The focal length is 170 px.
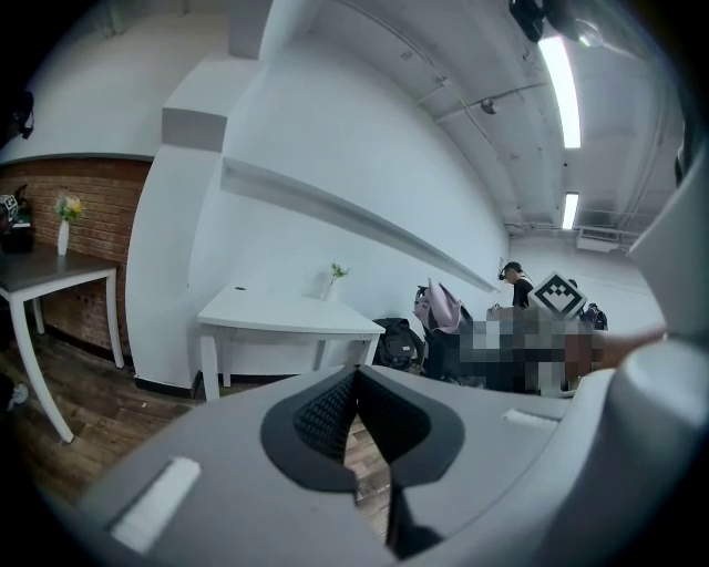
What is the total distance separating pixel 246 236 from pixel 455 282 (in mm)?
2570

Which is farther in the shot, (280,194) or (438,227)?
(438,227)

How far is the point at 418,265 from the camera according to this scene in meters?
1.740

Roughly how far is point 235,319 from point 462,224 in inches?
97.01

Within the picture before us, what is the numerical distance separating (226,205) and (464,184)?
2696mm

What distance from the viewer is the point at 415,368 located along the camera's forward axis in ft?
3.789

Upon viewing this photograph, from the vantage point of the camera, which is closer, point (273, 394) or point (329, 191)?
point (273, 394)

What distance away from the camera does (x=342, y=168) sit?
100.8 cm

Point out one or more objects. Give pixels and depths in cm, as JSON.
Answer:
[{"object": "table", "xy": [288, 317], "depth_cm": 64.8}, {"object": "umbrella", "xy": [443, 308], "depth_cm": 23.9}]

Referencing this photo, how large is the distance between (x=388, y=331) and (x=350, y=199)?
1.005 m

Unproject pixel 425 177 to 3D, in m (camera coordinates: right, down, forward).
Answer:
(0.715, -1.059, 1.445)

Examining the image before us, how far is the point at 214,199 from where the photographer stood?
75.1 centimetres

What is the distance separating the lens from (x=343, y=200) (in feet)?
3.542

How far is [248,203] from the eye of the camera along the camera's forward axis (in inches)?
34.69

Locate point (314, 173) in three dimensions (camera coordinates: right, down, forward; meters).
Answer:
(-0.253, -0.684, 0.918)

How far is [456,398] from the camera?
0.202 feet

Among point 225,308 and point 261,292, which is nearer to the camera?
point 225,308

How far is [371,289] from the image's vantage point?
57.59 inches
